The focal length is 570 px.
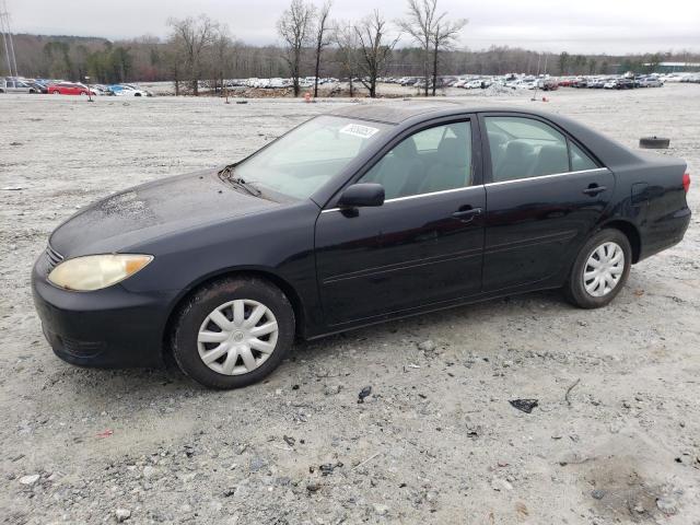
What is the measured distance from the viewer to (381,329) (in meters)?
4.36

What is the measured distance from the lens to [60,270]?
3.24 m

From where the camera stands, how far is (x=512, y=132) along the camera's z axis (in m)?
4.23

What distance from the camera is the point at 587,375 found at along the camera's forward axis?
12.2 ft

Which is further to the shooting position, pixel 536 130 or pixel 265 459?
pixel 536 130

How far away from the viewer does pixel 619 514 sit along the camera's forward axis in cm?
257

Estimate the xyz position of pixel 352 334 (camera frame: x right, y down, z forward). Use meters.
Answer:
(0.02, 0.54, 4.29)

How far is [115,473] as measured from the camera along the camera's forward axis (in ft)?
9.23

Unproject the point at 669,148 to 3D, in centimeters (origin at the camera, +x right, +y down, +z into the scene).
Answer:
(797, -285, 1431)

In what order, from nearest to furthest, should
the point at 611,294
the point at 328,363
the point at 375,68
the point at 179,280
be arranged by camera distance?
the point at 179,280 < the point at 328,363 < the point at 611,294 < the point at 375,68

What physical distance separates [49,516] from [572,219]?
3795 mm

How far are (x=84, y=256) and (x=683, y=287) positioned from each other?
4913 mm

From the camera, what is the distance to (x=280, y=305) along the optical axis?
3.45m

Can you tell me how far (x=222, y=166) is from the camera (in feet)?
16.1

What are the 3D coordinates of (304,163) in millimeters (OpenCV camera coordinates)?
(-327, -712, 4137)

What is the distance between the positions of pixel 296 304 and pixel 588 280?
2484 mm

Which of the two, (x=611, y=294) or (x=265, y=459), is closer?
(x=265, y=459)

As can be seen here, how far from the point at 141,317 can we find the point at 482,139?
8.45ft

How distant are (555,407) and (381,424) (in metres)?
1.04

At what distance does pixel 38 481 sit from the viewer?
2.75 m

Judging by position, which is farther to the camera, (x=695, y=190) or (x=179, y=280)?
(x=695, y=190)

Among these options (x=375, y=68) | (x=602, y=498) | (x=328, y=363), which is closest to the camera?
(x=602, y=498)

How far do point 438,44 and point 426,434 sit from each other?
74.3 m
